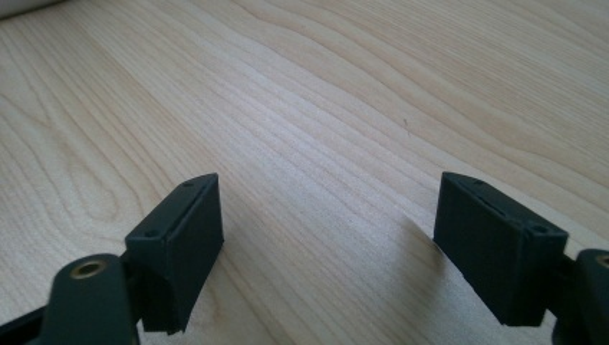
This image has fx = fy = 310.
depth to the point at [221, 19]: 6.4 inches.
deeper object, the point at [104, 30] vs the point at [56, 265]: The point at [104, 30].
which nearer the point at [529, 272] or the point at [66, 171]: The point at [529, 272].
the point at [339, 124] distance from lens: 5.1 inches.
camera-to-point at [506, 226] distance: 2.5 inches.
distance between the point at [104, 30] and the point at [56, 265]: 4.6 inches.
